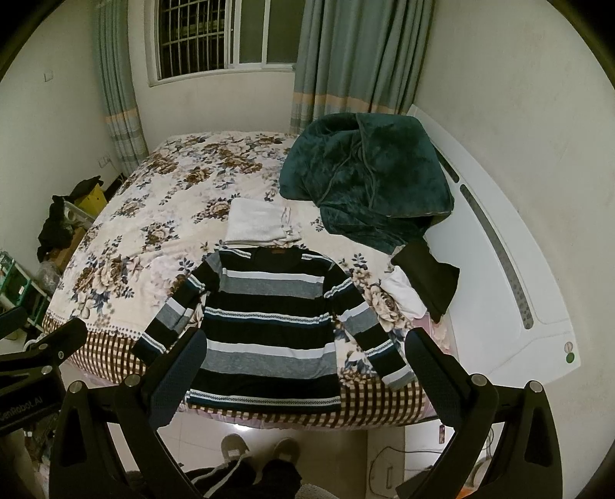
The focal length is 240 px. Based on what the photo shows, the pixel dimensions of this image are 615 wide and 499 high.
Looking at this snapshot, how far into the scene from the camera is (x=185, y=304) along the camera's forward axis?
76.4 cm

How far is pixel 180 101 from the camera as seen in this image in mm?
1726

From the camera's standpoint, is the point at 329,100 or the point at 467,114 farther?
the point at 329,100

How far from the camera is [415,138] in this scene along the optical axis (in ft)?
3.41

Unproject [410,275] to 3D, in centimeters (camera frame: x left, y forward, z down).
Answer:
(-42.6, 90.5, 5.9)

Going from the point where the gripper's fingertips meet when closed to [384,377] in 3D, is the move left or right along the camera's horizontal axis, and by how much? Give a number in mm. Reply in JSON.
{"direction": "right", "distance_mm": 260}

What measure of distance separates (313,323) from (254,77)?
1.98m

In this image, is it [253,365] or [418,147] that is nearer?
[253,365]

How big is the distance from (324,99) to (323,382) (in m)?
1.92

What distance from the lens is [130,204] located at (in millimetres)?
1137

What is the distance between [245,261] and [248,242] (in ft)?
0.28

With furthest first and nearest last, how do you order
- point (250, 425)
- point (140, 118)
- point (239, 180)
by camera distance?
point (140, 118), point (239, 180), point (250, 425)

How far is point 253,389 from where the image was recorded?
0.63 m

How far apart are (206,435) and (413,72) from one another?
2693mm

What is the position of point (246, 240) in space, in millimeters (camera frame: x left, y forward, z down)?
(234, 950, -84)

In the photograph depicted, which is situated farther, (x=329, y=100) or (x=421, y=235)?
(x=329, y=100)

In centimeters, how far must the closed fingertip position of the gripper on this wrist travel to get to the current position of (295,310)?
69.0

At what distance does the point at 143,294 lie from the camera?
2.568 feet

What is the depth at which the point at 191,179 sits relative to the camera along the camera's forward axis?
127.2 cm

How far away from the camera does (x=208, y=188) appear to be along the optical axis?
1.21 m

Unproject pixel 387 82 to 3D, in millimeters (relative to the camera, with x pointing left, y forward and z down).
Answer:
(-636, 1383, -1369)

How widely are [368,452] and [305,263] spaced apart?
1012mm

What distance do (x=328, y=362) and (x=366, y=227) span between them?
0.62 metres

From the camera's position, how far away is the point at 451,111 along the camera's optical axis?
991 mm

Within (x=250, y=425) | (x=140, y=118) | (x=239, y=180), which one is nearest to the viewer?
(x=250, y=425)

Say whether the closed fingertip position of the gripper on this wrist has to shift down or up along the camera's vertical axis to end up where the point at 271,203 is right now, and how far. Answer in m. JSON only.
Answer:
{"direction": "up", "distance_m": 0.314}

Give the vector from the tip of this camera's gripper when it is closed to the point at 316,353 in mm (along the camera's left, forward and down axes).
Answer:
(-38, 591, 255)
